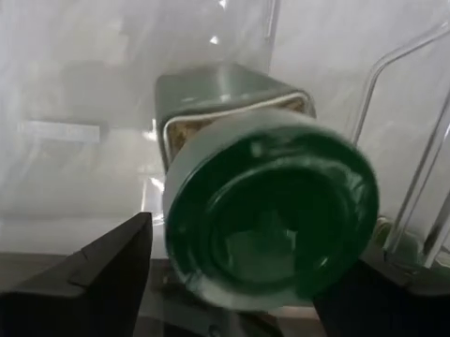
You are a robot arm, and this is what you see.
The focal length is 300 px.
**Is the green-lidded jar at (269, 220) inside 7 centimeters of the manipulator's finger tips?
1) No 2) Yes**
2)

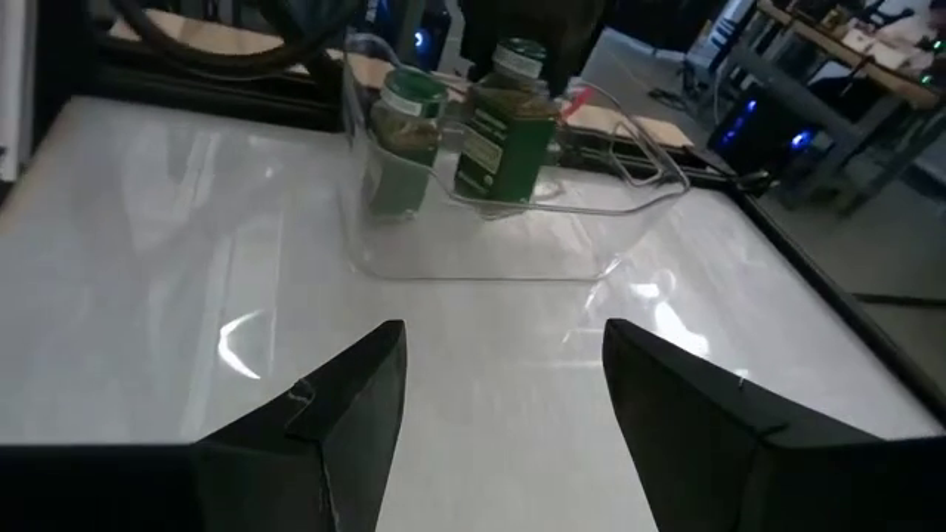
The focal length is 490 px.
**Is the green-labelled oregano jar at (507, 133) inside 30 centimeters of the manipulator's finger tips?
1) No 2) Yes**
2)

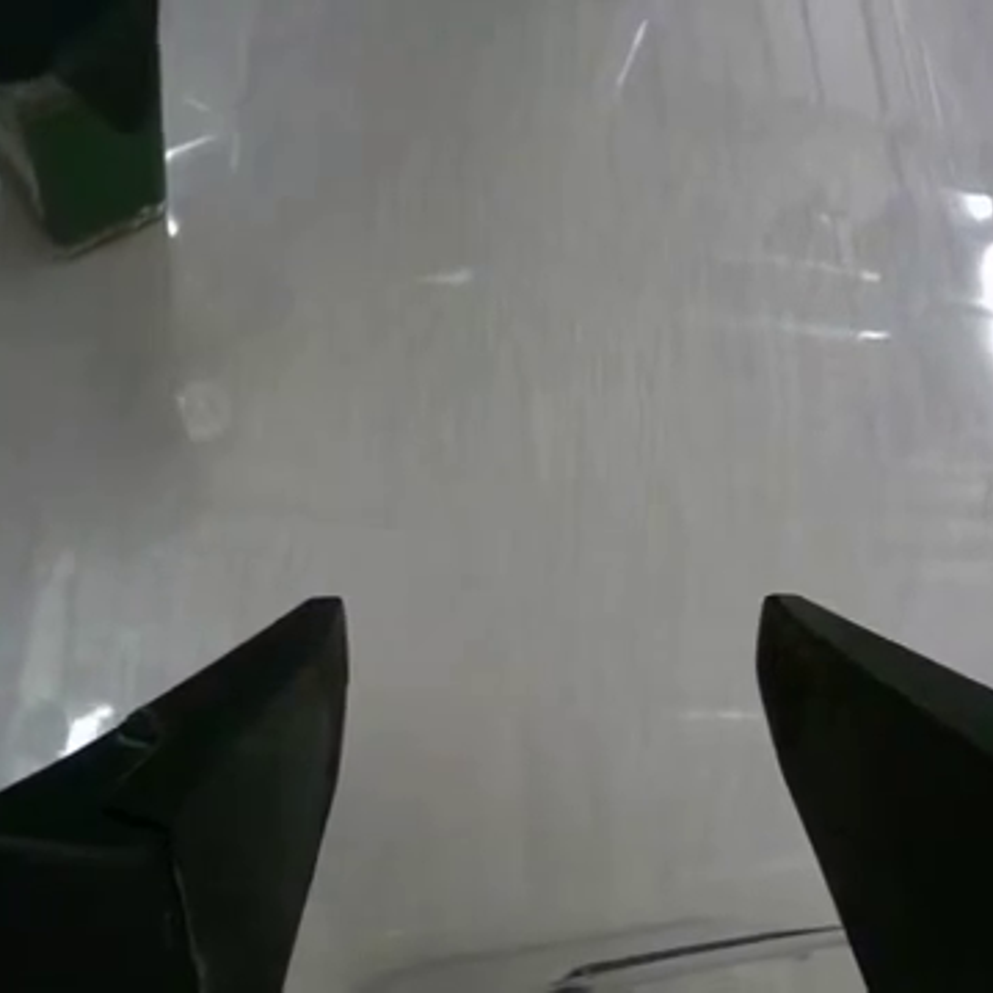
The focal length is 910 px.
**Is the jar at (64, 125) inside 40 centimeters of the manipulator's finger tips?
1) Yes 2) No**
1)

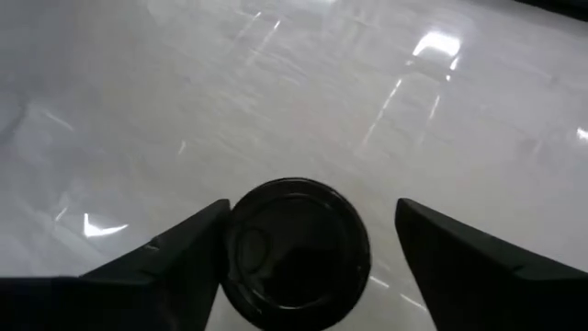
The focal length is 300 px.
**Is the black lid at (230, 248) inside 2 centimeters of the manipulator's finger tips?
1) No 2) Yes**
1)

